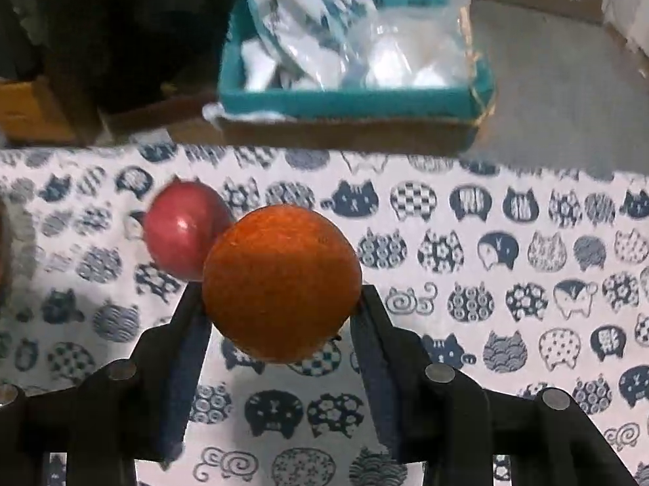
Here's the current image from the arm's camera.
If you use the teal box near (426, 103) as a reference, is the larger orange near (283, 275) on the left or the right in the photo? left
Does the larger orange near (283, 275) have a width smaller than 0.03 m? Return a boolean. false
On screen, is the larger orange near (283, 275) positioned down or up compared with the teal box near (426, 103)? down
